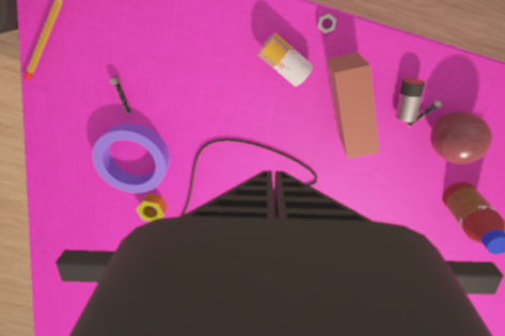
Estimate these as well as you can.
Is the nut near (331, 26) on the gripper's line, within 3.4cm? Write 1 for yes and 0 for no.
0

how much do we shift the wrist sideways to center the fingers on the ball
22.7cm right.

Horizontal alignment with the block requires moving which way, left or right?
Right.

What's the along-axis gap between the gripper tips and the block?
About 23.1cm.

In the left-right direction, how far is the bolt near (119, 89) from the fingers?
19.6cm left.

